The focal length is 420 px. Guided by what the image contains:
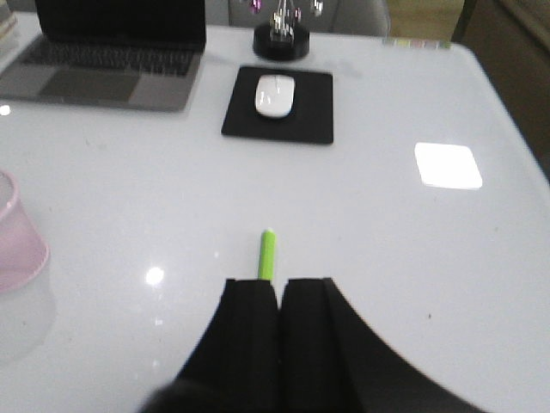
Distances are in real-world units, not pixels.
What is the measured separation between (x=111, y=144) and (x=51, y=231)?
0.500ft

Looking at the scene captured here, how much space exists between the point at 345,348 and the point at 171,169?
19.17 inches

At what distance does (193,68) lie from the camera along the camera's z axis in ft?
2.284

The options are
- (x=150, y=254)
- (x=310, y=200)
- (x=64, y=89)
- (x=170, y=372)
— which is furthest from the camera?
(x=64, y=89)

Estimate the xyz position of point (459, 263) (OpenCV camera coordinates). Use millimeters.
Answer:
(206, 74, 470)

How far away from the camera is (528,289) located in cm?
45.2

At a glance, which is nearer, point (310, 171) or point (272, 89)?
point (310, 171)

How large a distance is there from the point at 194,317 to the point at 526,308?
0.336m

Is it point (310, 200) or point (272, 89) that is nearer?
point (310, 200)

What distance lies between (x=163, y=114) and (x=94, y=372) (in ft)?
1.218

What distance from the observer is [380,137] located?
61.2 cm

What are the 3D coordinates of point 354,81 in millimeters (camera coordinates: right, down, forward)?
(137, -193, 711)

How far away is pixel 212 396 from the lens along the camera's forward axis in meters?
0.073

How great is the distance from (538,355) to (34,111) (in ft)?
2.243

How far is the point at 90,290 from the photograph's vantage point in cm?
42.6

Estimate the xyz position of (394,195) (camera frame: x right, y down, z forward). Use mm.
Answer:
(153, -1, 534)

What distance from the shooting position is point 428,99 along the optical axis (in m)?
0.684

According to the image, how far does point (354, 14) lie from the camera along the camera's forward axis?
87.5cm

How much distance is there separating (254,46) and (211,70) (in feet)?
0.340

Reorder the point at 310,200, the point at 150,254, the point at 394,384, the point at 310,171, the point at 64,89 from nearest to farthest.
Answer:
the point at 394,384
the point at 150,254
the point at 310,200
the point at 310,171
the point at 64,89

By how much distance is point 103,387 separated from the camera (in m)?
0.365

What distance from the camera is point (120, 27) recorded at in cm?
74.8

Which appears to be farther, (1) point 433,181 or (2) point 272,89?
(2) point 272,89
